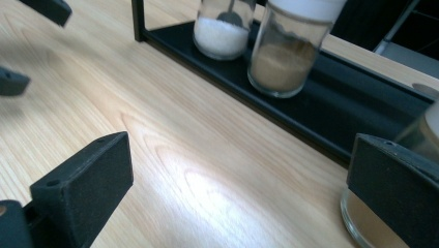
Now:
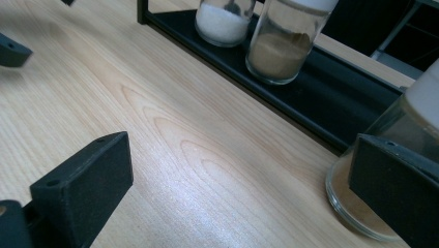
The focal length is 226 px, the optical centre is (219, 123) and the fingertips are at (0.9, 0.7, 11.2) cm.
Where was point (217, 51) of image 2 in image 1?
[218, 65]
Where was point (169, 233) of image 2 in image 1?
out of view
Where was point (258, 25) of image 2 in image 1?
[258, 37]
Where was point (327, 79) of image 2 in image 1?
[335, 84]
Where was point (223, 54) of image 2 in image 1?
[223, 68]
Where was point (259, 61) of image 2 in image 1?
[261, 75]
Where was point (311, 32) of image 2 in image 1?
[315, 41]
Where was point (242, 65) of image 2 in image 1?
[244, 79]
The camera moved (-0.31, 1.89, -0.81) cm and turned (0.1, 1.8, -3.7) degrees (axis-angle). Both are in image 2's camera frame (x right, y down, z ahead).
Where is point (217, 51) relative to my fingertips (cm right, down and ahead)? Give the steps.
In image 1: (218, 65)
Lens distortion: small
With the camera's turn undone = (218, 65) rotated by (-0.1, -1.8, 3.7) degrees = (215, 65)
Disparity in y = 65 - 51 = 14 px
Pixels from centre = 65 - 123 = -58 px
Depth = (focal length * move down - pixels from centre * move ahead) / disparity = (226 * 1.89 - (-58) * (-0.81)) / 14 = (427.14 - 46.98) / 14 = 380.16 / 14 = 27.2 cm
Right of the camera ≈ -0.1 cm
Down from the camera ≈ -8.8 cm
From the fingertips = (right, down, depth) - fingertips = (-0.1, -8.8, 27.2) - (0.9, 0.7, 11.2) = (-1.0, -9.5, 16.0) cm
Between the fingers? no
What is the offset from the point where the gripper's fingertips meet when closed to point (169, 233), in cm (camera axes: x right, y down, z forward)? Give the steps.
In image 1: out of view, so can't triangulate
Estimated depth ≈ 11.7 cm
Right of the camera = (x - centre x) * depth / focal length = (169 - 219) * 11.7 / 226 = -2.6 cm
Down from the camera = (y - centre y) * depth / focal length = (233 - 123) * 11.7 / 226 = 5.7 cm
From the fingertips = (right, down, depth) - fingertips = (-2.6, 5.7, 11.7) - (0.9, 0.7, 11.2) = (-3.5, 5.0, 0.5) cm
Between the fingers? no
